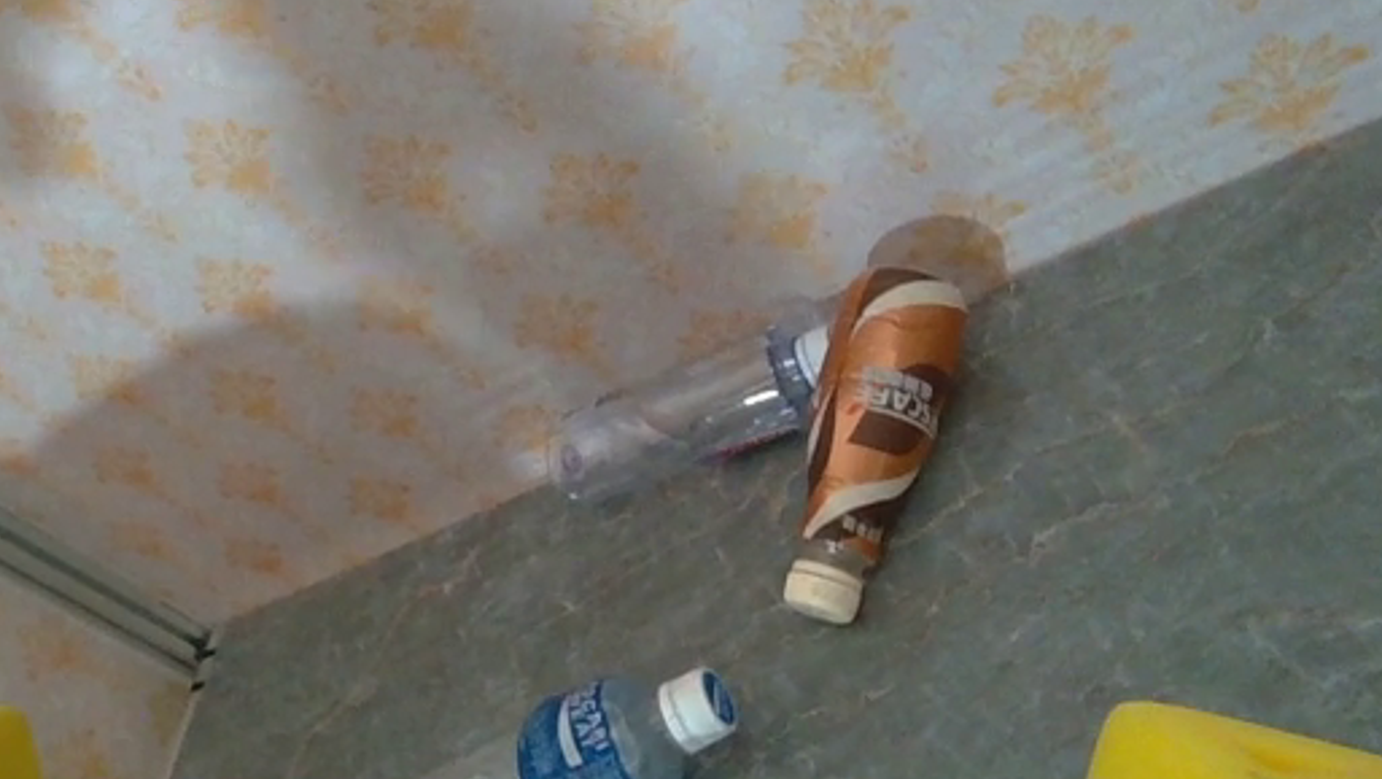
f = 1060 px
If the blue-labelled bottle near (594, 758) and the white cap near (696, 704) were each packed in a box cut exactly to size, which box would the blue-labelled bottle near (594, 758) go into, the bigger box or the smaller box?

the bigger box

Suppose the white cap near (696, 704) and the blue-labelled bottle near (594, 758) traded containers that were each made to measure. Which would end up with spare room, the white cap near (696, 704) or the blue-labelled bottle near (594, 758)?

the white cap

